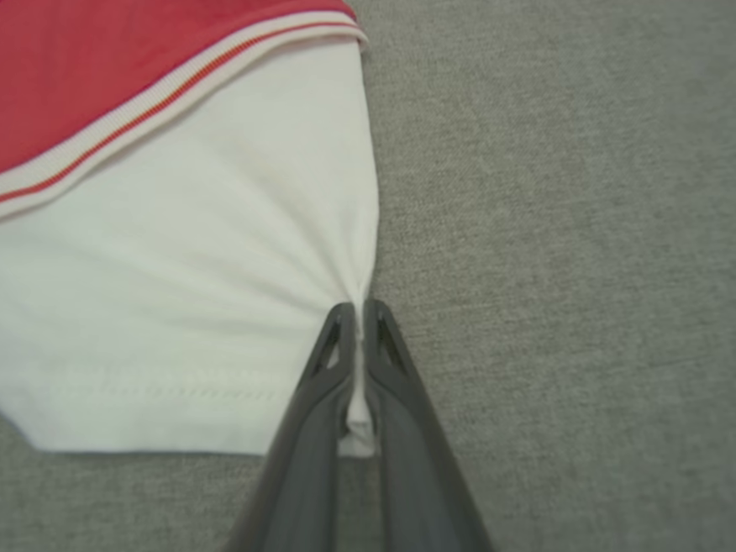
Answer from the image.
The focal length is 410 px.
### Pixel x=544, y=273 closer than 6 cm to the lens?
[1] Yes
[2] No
2

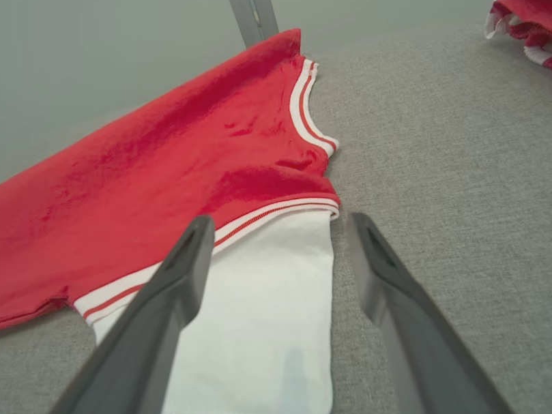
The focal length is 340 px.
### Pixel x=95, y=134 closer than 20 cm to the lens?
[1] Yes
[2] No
2

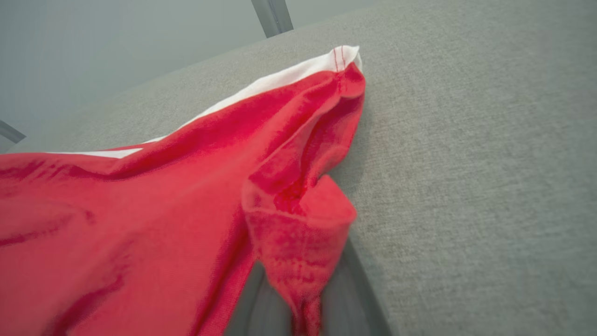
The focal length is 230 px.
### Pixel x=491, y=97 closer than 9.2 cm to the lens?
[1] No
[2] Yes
1

